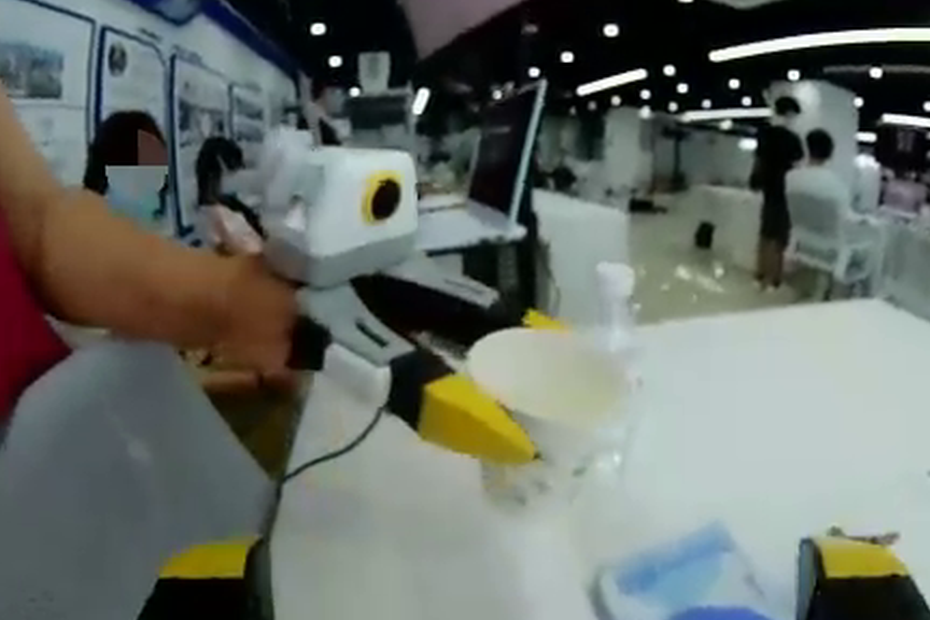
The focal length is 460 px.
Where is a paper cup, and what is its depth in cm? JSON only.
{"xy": [560, 388], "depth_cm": 20.5}
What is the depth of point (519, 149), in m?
0.679
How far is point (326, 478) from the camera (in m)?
0.376
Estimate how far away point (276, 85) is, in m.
3.499
